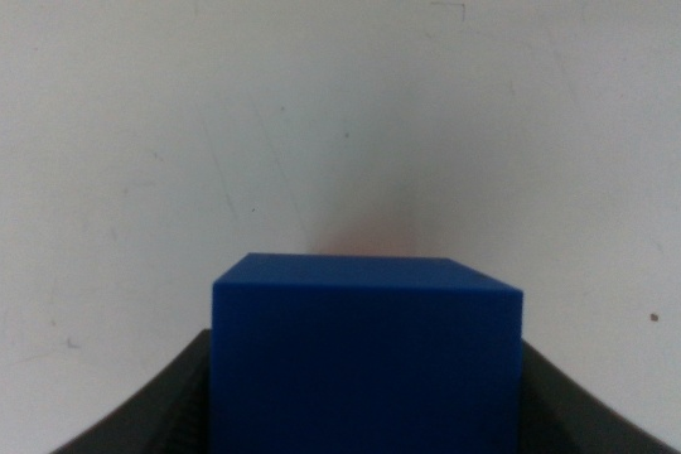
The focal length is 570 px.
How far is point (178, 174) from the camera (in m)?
0.247
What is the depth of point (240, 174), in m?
0.248
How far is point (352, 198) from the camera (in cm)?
24.8
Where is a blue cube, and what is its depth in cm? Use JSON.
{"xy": [366, 344], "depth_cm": 10.6}
